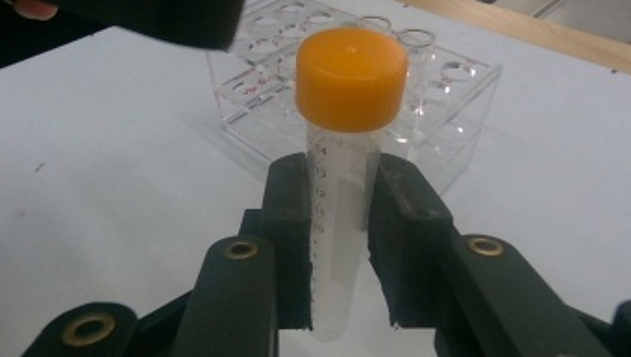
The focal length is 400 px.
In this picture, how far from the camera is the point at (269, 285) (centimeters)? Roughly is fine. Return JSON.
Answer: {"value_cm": 6}
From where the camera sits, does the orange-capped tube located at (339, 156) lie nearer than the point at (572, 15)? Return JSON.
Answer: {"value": true}
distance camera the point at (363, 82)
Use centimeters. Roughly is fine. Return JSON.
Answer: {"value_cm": 6}
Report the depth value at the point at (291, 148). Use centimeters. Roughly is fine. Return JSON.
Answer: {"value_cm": 28}
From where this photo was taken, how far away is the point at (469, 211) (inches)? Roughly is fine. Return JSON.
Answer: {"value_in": 9}
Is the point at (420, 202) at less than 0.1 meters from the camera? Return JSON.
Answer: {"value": true}
